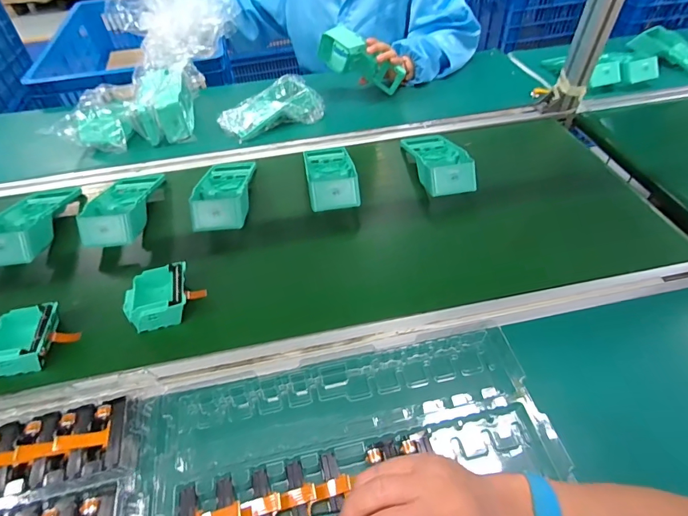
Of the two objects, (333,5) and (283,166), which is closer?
(283,166)

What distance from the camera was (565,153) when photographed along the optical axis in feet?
2.62

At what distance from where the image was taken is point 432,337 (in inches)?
18.00

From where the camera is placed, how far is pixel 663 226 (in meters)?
0.64

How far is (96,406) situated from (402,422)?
0.31m

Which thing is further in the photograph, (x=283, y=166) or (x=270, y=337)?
(x=283, y=166)

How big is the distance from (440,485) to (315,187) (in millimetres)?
460

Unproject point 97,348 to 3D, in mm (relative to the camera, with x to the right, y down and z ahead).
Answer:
(-313, 115, 493)

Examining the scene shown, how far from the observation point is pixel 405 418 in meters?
0.41

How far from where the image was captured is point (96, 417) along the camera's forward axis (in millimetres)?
390

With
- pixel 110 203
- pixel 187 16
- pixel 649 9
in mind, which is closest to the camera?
pixel 110 203

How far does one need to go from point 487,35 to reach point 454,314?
1.99 metres

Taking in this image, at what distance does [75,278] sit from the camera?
1.911 ft

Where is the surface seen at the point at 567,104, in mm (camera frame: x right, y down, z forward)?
(481, -329, 836)

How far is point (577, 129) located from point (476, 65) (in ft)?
1.01

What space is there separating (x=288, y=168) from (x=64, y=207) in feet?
1.26

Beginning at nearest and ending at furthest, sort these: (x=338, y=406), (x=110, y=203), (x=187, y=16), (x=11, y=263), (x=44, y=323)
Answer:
(x=338, y=406)
(x=44, y=323)
(x=11, y=263)
(x=110, y=203)
(x=187, y=16)

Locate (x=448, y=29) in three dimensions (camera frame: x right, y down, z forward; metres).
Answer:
(0.257, -0.560, 0.955)

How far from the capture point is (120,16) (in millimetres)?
895

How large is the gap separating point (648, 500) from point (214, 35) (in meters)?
1.23

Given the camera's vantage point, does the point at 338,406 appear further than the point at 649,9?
No

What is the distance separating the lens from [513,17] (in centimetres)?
176.5

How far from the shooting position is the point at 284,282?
584 mm
